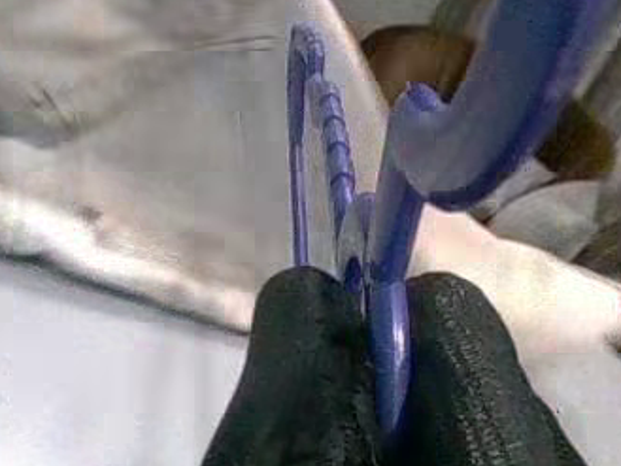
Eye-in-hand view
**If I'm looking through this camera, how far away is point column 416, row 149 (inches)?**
2.5 inches.

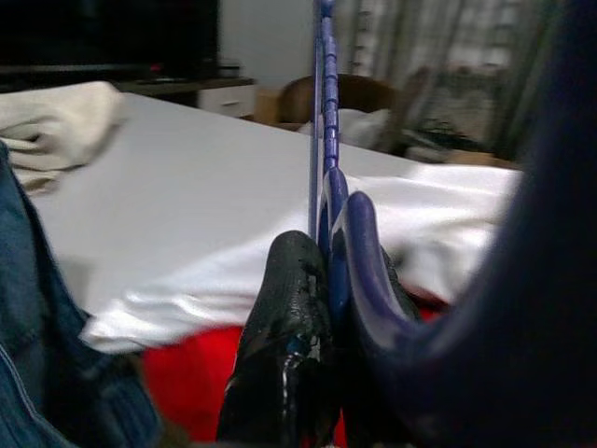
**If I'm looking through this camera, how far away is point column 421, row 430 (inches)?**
2.5 inches.

